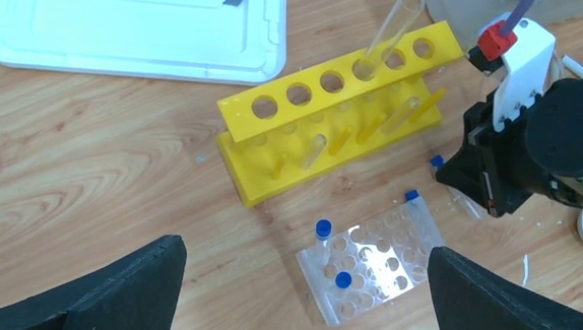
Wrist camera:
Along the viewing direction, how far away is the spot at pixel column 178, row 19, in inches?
18.7

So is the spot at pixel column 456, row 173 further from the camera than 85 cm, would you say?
no

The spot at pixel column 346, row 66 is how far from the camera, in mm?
388

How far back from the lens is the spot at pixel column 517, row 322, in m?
0.082

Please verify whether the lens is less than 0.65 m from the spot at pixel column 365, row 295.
yes

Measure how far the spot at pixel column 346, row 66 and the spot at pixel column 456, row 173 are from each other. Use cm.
15.0

